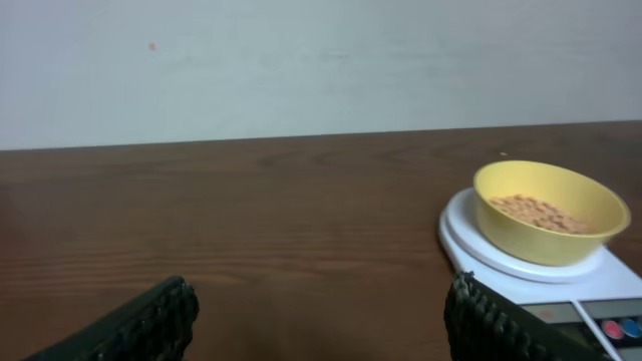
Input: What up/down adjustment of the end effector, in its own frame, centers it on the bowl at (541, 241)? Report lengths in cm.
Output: Down by 8.4 centimeters
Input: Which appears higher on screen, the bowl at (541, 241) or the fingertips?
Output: The bowl at (541, 241)
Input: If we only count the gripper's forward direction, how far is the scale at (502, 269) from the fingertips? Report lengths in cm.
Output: 15.1 centimeters
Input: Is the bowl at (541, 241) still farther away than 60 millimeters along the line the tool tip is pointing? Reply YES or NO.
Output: YES
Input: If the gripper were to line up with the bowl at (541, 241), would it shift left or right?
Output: Right
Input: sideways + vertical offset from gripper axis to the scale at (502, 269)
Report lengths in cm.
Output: Right by 15.8 centimeters, then down by 12.3 centimeters
